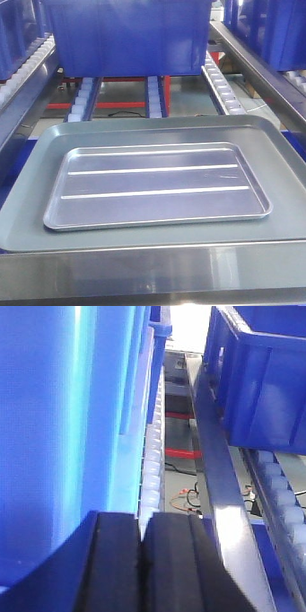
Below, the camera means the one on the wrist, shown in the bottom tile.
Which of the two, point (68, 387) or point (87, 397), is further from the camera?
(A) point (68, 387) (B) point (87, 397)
(B) point (87, 397)
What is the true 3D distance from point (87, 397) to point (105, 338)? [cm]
2 cm
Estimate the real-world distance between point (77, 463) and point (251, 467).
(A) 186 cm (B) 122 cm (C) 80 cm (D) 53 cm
(D) 53 cm
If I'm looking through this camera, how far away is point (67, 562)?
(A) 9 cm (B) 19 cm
(A) 9 cm
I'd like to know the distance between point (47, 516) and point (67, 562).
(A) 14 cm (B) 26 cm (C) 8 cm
(C) 8 cm
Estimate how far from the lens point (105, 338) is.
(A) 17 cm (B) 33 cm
(A) 17 cm
